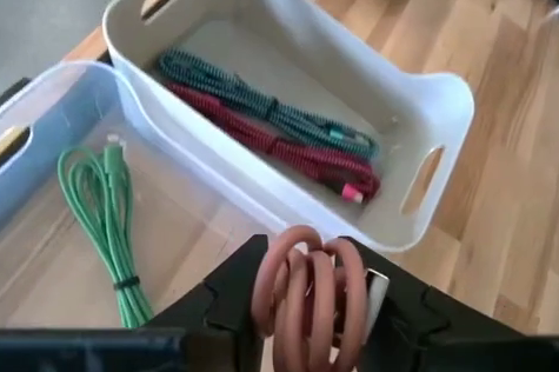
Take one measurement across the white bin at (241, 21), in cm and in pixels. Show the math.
True size ≈ 19.7 cm
Edge pixels: (106, 10), (440, 194)
Size in the image = sqrt((440 - 106)^2 + (194 - 10)^2) = 381 px
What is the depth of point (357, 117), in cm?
30.4
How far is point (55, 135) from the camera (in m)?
0.20
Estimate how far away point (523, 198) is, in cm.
34.7
